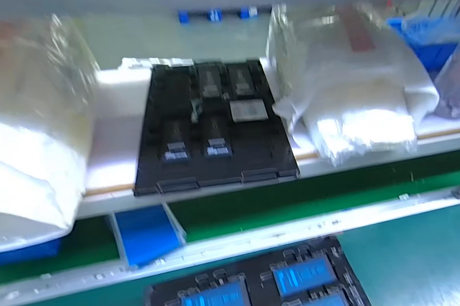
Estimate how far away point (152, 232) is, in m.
0.51
